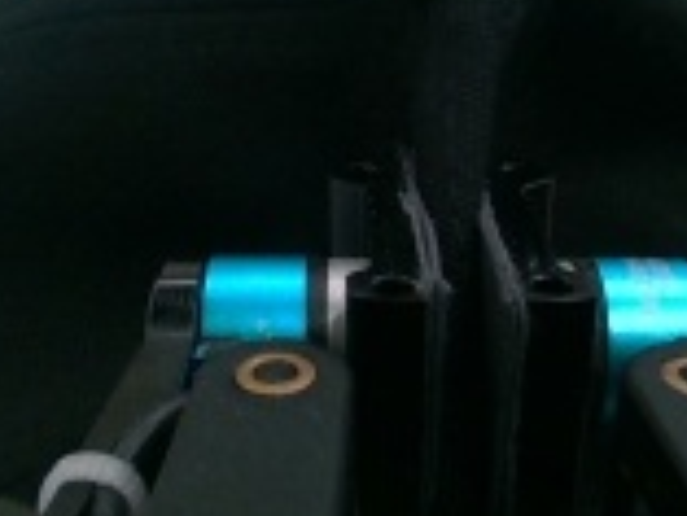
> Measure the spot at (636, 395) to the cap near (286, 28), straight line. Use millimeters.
approx 75 mm
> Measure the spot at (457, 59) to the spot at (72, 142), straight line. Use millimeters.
approx 51 mm
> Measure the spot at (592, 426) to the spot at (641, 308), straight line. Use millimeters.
approx 11 mm
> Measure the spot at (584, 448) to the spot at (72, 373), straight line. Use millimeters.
approx 62 mm
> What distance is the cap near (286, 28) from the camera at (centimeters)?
12.7 cm from the camera.
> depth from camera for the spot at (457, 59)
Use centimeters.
Looks like 11.4 cm.
